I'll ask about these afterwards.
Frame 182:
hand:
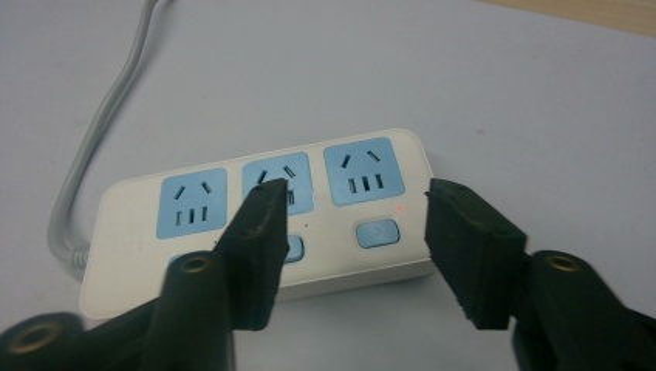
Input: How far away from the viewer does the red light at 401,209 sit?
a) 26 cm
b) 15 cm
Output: b)
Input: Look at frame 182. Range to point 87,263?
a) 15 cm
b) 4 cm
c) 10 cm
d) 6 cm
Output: a)
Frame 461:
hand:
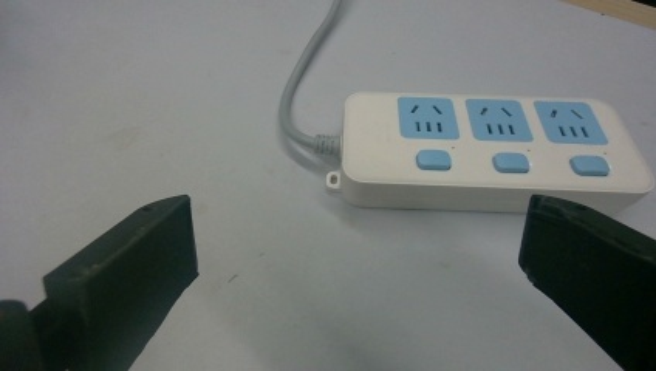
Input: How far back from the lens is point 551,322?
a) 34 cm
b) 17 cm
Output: b)
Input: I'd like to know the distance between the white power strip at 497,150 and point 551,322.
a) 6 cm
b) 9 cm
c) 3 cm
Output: b)
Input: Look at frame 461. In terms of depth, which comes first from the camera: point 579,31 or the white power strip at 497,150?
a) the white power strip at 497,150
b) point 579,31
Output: a)
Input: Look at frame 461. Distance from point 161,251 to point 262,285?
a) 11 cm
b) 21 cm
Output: a)
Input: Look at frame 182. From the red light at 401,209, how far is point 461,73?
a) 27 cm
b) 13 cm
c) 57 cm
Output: b)
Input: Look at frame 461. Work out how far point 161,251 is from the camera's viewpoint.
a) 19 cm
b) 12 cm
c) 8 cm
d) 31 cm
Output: c)
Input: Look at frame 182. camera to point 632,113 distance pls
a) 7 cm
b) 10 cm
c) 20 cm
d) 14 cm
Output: c)
